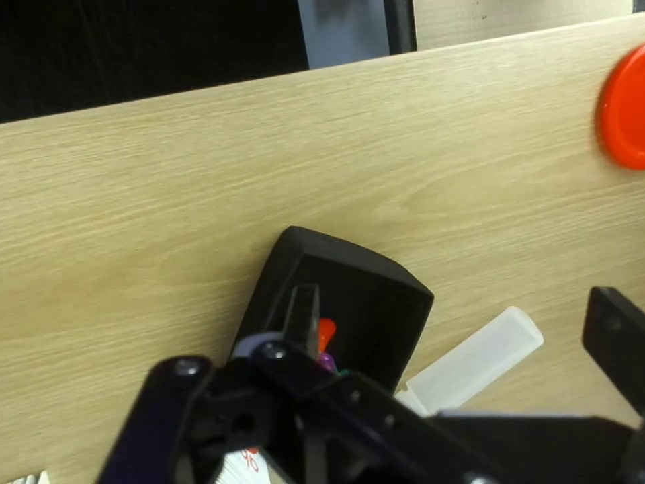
[request] For the log: distance between the spot at <171, 389> and the spot at <473, 159> (cm)?
[reply] 42.6 cm
[request] For the log: distance between the spot at <443, 263> and the spot at <253, 214> (cm)?
[reply] 20.1 cm
[request] For the log: distance between the spot at <137, 261> and the spot at <27, 46> (cm)?
[reply] 79.2 cm
[request] Are the camera and the spot at <137, 261> separated by more than 70 cm? True or false?
[reply] false
[request] Give me the range from the camera to the spot at <101, 295>. Report lengths in cm.
[reply] 42.3 cm
[request] What's the range from the camera to the spot at <27, 46> (cm)?
[reply] 98.4 cm
[request] Depth of the spot at <253, 214> from the viewer (cm)?
[reply] 43.4 cm
